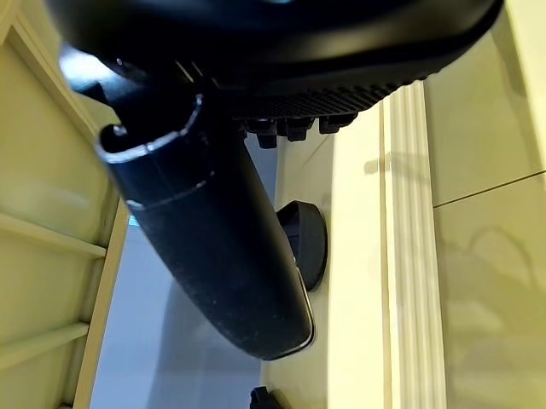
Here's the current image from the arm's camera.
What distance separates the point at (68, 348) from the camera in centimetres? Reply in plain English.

The camera is 43.8 cm from the point at (68, 348).

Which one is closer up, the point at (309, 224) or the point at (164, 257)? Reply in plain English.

Closer: the point at (164, 257)

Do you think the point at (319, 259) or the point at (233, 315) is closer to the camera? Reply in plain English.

The point at (233, 315) sits closer.

